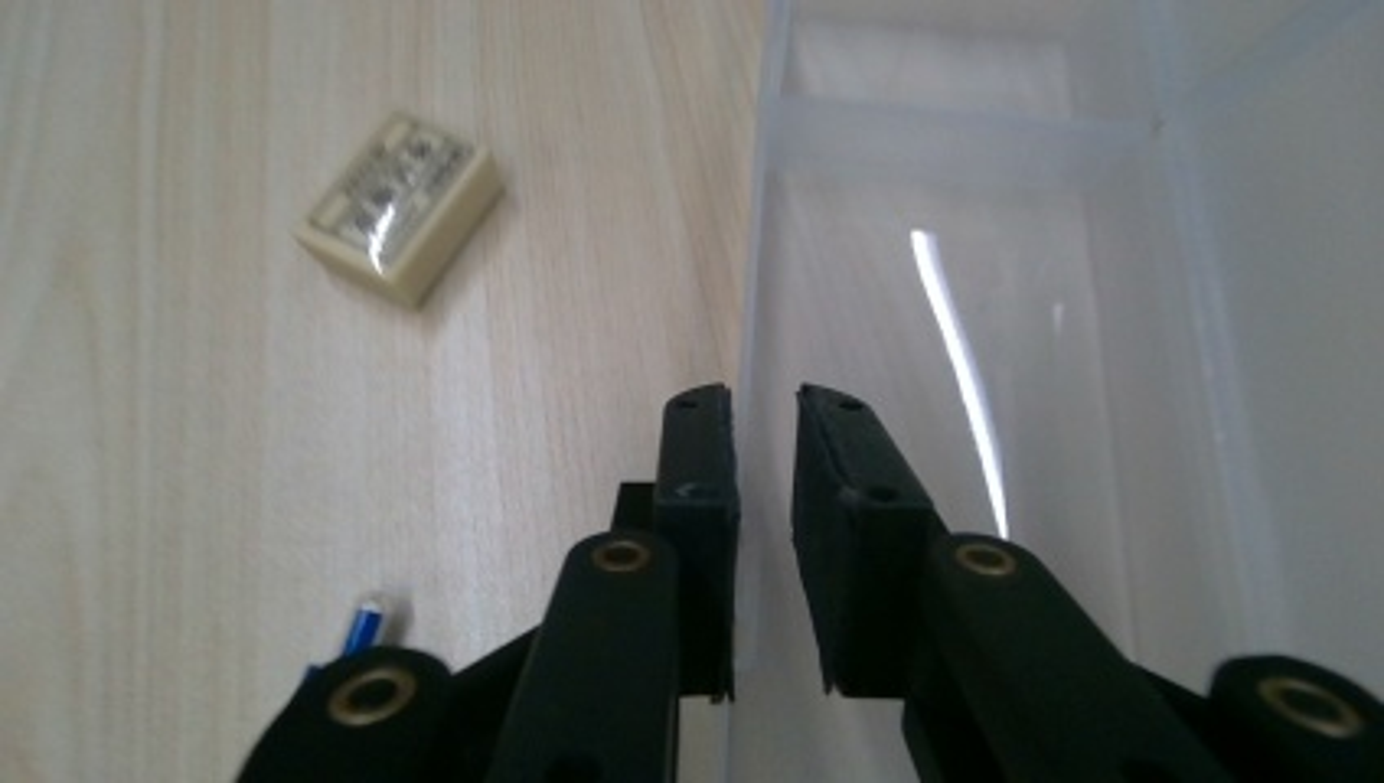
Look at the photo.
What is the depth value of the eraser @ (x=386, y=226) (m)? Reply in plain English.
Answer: Along the camera's viewing axis, the eraser @ (x=386, y=226) is 0.125 meters out.
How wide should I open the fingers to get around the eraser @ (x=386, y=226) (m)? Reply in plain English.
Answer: The eraser @ (x=386, y=226) measures 0.023 meters across.
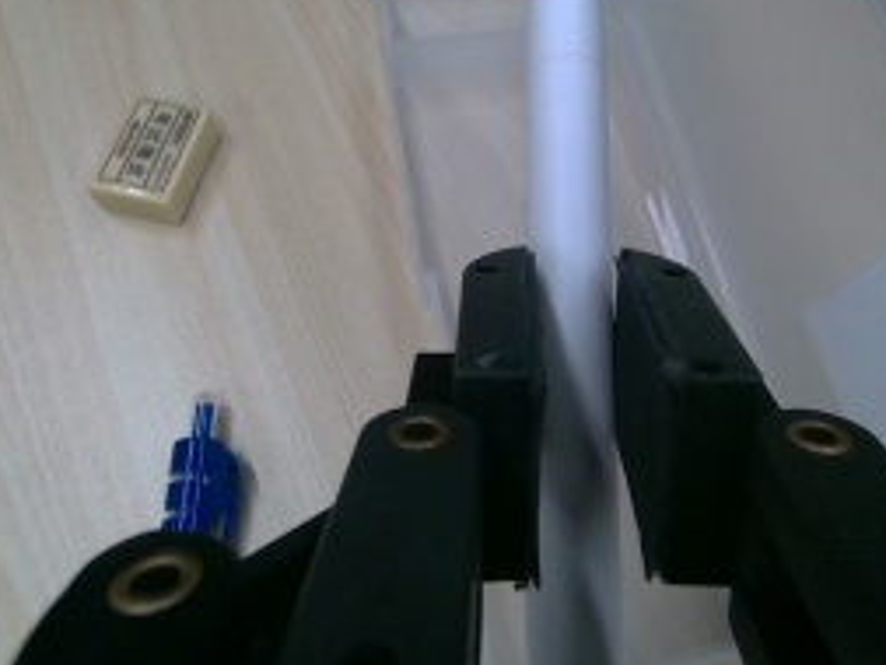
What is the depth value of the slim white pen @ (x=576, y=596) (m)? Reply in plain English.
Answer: Along the camera's viewing axis, the slim white pen @ (x=576, y=596) is 0.085 meters out.
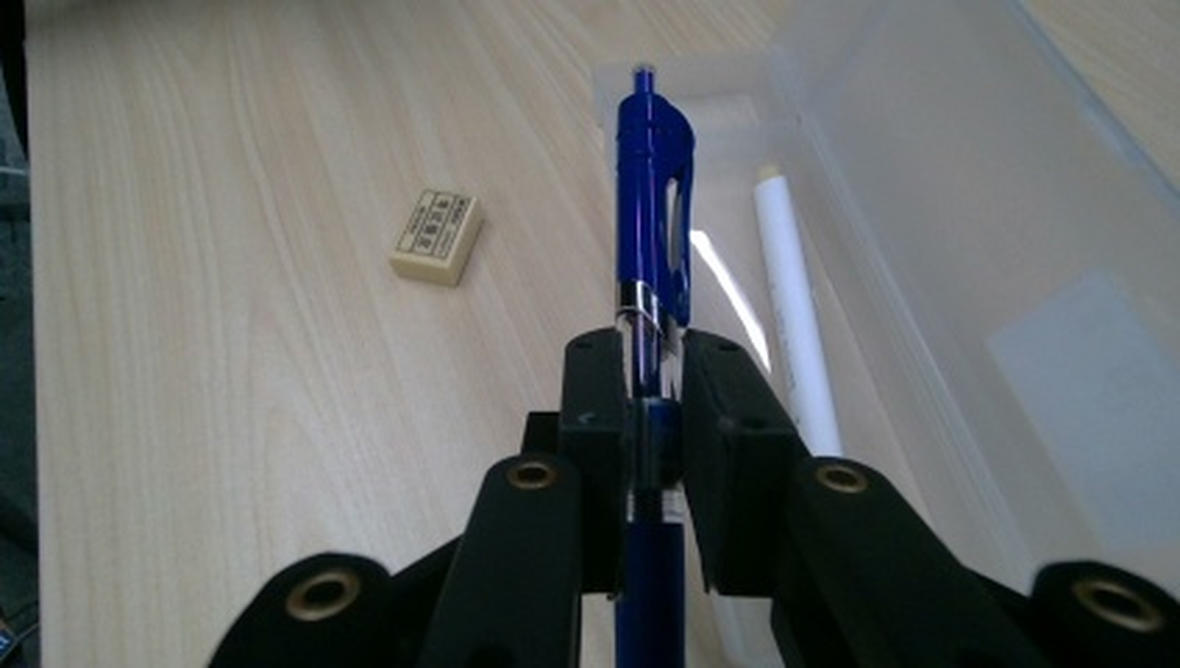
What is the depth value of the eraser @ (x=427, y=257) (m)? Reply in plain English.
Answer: Along the camera's viewing axis, the eraser @ (x=427, y=257) is 0.201 meters out.
